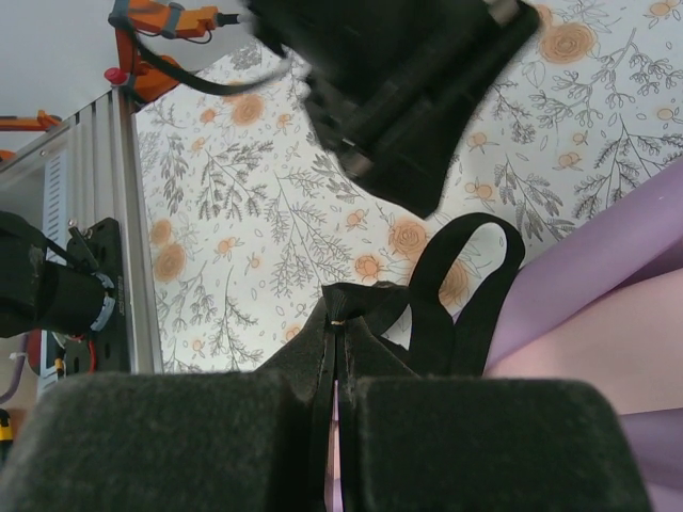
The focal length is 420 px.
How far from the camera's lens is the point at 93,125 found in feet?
1.84

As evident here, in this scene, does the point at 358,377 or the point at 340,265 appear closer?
the point at 358,377

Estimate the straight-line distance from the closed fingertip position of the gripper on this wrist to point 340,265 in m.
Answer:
0.20

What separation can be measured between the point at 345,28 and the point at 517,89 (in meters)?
0.24

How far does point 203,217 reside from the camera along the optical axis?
42.4 cm

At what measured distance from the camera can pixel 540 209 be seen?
0.30 meters

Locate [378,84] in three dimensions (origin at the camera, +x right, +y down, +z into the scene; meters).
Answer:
(0.014, -0.070, 0.172)

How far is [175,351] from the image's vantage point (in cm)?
38.0

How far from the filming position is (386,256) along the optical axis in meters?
0.33

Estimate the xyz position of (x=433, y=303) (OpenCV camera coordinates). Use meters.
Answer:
(0.058, 0.031, 0.268)

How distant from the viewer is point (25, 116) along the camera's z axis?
0.57 meters

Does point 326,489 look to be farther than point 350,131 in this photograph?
No

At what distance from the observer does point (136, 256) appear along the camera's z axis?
442 mm

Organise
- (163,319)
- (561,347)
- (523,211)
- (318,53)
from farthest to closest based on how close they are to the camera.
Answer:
1. (163,319)
2. (523,211)
3. (561,347)
4. (318,53)

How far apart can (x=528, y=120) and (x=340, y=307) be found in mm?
273

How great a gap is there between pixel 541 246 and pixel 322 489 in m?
0.27

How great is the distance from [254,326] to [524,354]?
0.22m

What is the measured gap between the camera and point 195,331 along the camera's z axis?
0.38 metres

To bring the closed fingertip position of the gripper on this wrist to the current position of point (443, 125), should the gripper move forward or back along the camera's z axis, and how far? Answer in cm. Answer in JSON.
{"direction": "forward", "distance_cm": 4.8}

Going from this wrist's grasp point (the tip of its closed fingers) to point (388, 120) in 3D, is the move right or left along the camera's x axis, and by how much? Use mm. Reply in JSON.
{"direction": "right", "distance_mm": 21}

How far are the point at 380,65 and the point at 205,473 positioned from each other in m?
0.17

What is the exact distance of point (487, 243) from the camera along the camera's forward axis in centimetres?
30.6

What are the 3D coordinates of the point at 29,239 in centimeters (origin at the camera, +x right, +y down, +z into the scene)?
(-25.7, -1.2, 33.9)

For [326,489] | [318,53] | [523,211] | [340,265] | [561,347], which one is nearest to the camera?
[326,489]

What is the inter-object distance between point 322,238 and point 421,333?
142 mm

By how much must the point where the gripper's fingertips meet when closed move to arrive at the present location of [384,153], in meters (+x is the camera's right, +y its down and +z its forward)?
(0.020, -0.065, 0.039)

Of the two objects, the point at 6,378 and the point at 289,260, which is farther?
the point at 6,378
